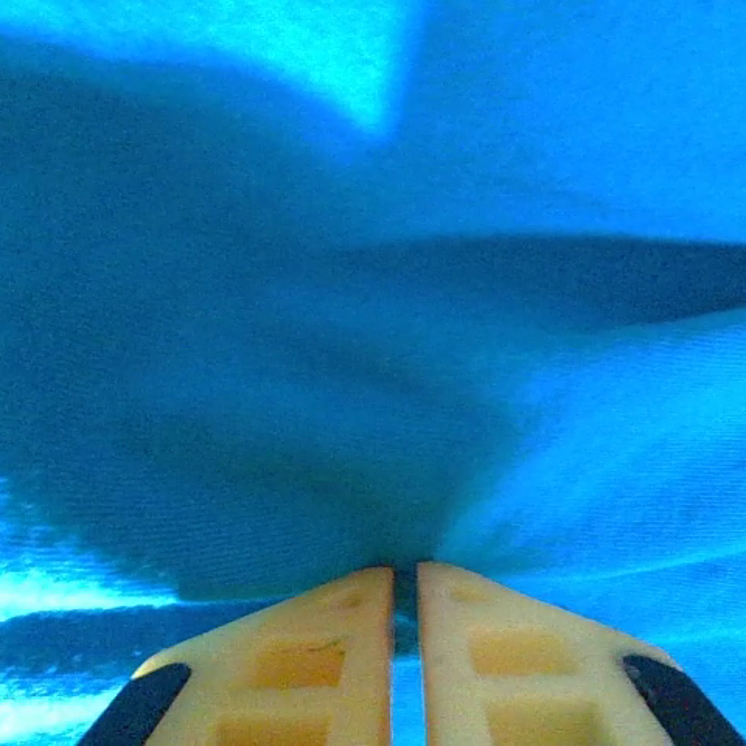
**Quick one: in the hand's frame, is the cloth at column 288, row 296 up or down from the tool line, and how far?**
1.9 inches up

**I need to center on the cloth at column 288, row 296. Shift left or right?**
Left

